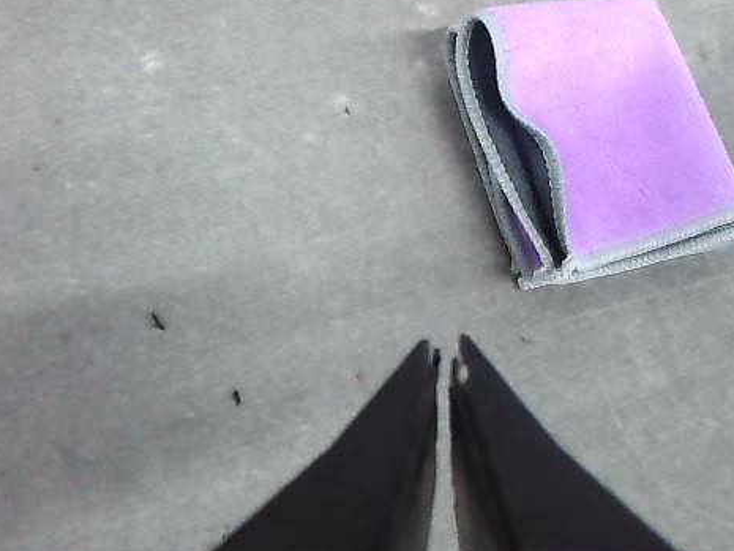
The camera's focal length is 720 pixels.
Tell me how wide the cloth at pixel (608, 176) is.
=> 11.2 centimeters
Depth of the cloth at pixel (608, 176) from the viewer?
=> 31.3 centimeters
